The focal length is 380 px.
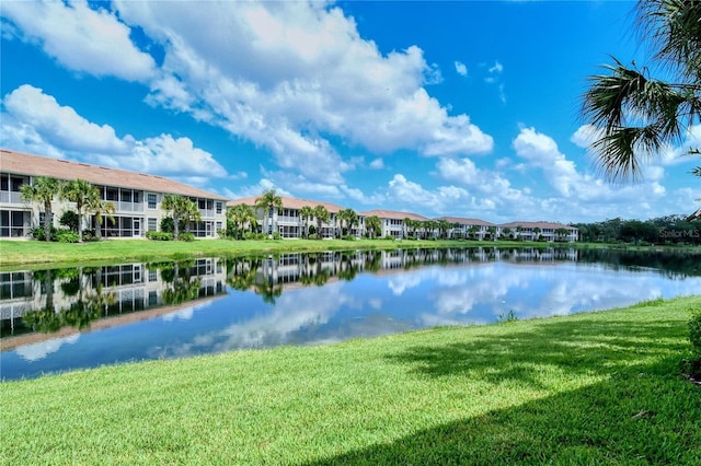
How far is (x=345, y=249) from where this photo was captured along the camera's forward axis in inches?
2199

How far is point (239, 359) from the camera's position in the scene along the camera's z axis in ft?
25.9

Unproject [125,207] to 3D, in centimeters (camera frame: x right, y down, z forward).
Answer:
(-2466, -282, 4119)

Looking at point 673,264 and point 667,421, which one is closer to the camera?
point 667,421

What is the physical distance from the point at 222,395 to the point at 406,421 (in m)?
2.64

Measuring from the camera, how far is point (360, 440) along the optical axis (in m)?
3.53

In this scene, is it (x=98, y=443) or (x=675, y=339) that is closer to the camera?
(x=98, y=443)

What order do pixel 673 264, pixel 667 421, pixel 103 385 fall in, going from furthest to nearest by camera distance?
pixel 673 264
pixel 103 385
pixel 667 421

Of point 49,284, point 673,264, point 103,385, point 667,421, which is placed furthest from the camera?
point 673,264

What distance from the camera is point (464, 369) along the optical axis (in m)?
5.54

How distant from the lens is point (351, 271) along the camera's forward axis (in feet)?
98.3

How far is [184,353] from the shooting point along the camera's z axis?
9.81 meters

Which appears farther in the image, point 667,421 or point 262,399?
point 262,399

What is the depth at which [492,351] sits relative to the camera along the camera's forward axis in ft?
21.9

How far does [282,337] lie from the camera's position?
11.5 metres

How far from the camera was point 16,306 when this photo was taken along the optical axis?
14.3 metres

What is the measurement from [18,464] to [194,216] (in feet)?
145

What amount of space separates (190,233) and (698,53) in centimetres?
4641

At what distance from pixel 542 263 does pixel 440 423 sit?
4522 cm

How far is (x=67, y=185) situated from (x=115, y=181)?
26.6 feet

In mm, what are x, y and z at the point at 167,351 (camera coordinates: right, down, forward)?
(-4891, 3168, 10023)

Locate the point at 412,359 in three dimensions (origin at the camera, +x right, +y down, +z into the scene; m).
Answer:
(1.08, 2.20, 6.54)

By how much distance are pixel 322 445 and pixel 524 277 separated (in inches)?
1161
